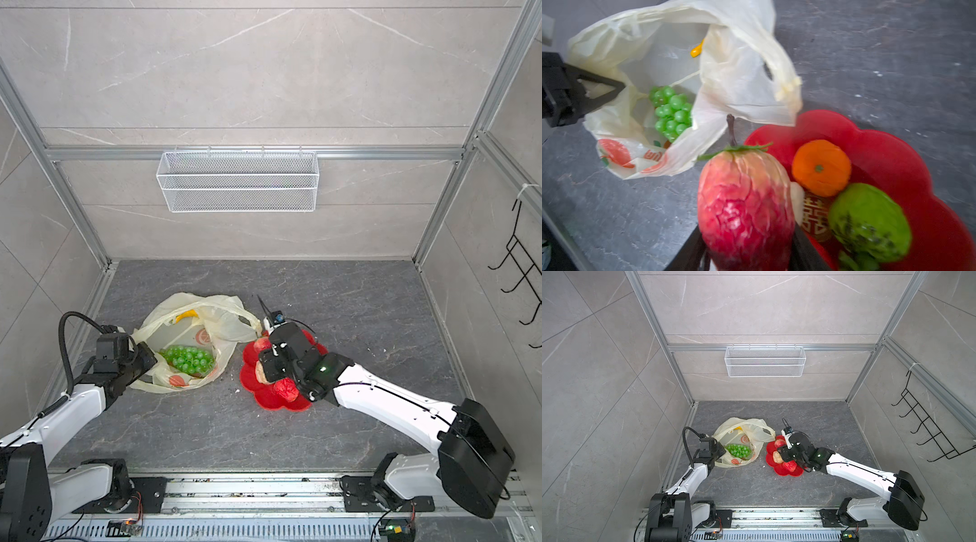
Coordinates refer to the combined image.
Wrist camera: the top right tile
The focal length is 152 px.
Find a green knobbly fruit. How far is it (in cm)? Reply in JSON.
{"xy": [867, 223], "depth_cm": 14.5}
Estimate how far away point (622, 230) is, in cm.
26.5
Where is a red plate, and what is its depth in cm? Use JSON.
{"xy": [894, 152], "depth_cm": 18.5}
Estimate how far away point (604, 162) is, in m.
0.210
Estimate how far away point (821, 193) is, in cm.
18.5
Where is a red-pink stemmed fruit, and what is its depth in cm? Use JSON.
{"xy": [744, 199], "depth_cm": 6.7}
